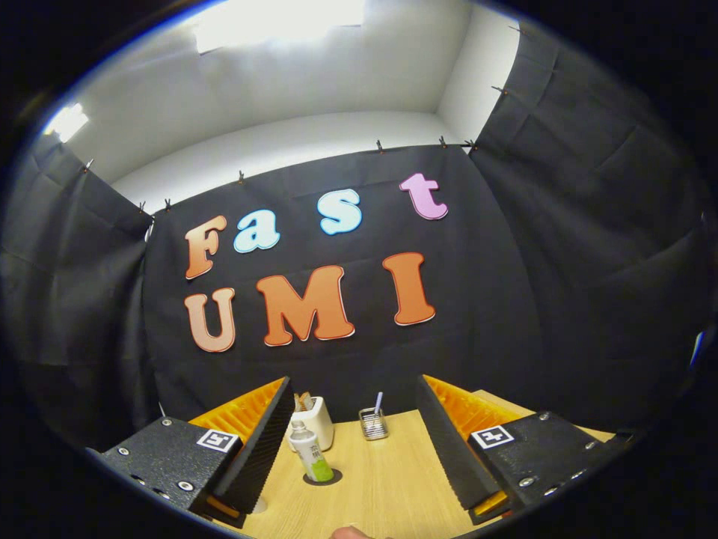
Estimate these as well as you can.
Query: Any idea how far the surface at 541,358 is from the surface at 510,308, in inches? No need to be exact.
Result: About 12 inches.
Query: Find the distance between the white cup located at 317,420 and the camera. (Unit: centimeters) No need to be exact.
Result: The camera is 54 centimeters from the white cup located at 317,420.
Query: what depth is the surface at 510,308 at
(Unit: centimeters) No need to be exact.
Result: I'd say 84 centimeters.
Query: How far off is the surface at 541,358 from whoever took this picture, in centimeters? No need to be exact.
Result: Maybe 75 centimeters.
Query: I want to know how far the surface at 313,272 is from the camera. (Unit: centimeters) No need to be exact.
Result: 95 centimeters from the camera.
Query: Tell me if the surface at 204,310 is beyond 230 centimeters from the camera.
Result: No.
